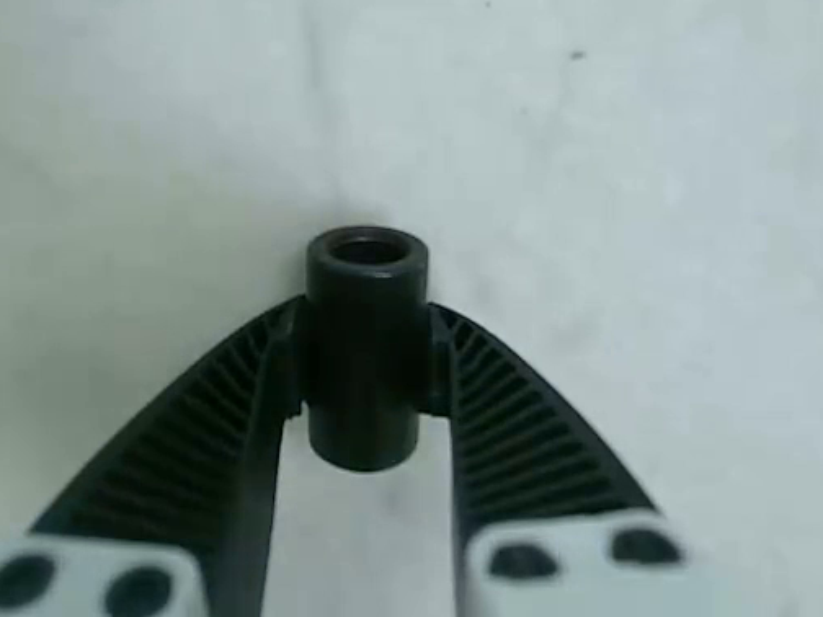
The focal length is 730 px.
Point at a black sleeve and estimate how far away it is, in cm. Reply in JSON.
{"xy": [364, 309], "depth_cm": 12.0}
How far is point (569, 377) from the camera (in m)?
0.161
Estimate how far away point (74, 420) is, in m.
0.153
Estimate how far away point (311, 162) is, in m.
0.141
